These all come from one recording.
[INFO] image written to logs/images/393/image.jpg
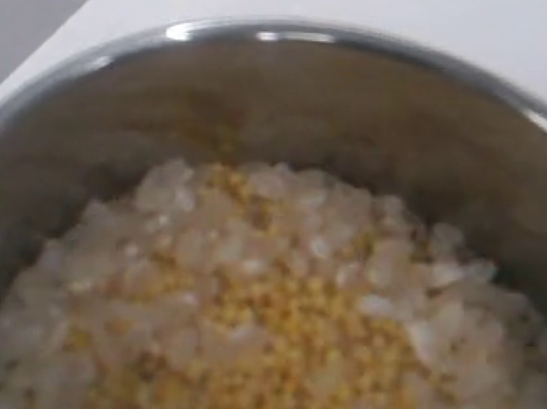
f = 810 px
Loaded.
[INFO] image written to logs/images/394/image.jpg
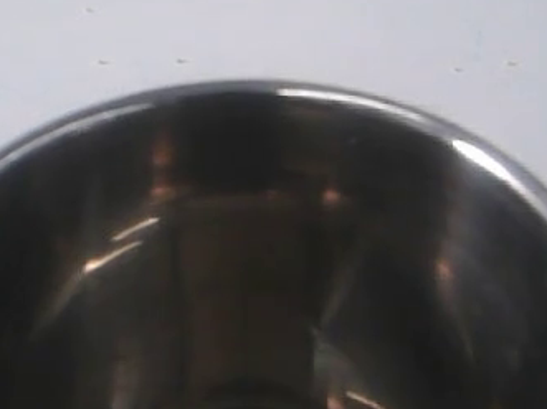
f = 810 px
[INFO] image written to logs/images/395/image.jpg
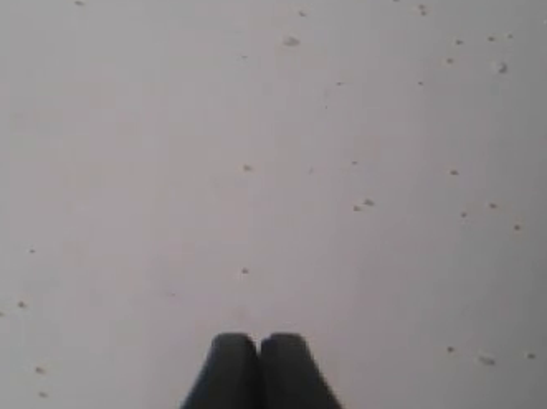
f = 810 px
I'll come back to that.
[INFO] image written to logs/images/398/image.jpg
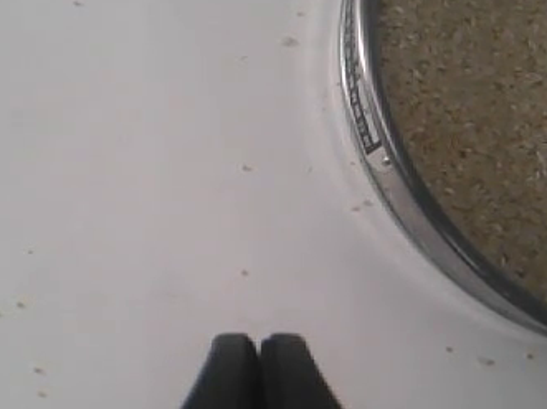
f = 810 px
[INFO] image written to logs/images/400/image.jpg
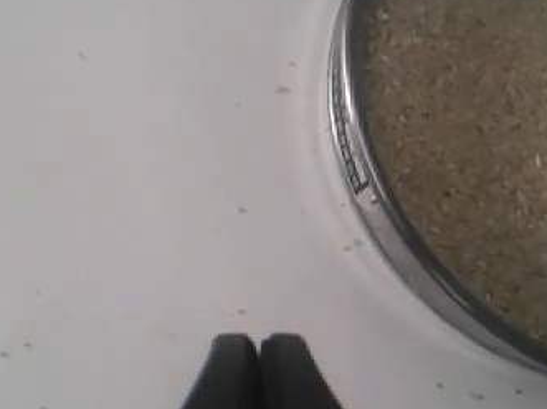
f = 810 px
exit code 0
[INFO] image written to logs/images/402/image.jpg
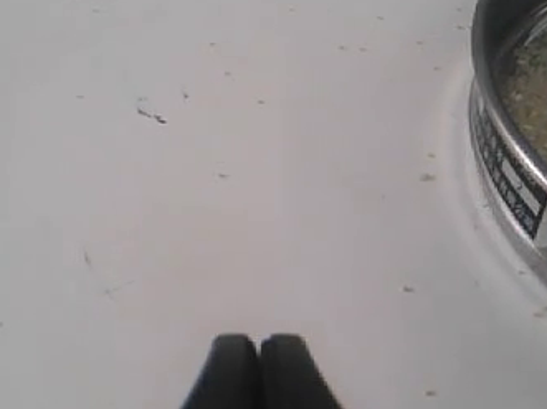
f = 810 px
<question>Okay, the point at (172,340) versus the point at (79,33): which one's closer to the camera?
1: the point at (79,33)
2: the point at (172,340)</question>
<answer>2</answer>
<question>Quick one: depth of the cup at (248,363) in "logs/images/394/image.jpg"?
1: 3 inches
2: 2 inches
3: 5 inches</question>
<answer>3</answer>
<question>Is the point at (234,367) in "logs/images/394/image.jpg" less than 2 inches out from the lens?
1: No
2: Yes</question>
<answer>1</answer>
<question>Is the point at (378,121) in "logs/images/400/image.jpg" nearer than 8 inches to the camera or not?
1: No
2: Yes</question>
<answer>1</answer>
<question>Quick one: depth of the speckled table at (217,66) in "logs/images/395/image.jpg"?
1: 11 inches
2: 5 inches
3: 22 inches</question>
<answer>1</answer>
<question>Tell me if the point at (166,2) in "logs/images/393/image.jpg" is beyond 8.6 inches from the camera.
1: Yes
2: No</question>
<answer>1</answer>
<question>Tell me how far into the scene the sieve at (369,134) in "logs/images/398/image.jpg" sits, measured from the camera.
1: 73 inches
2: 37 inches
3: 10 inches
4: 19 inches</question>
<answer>3</answer>
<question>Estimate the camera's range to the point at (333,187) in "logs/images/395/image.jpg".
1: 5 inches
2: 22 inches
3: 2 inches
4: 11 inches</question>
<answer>4</answer>
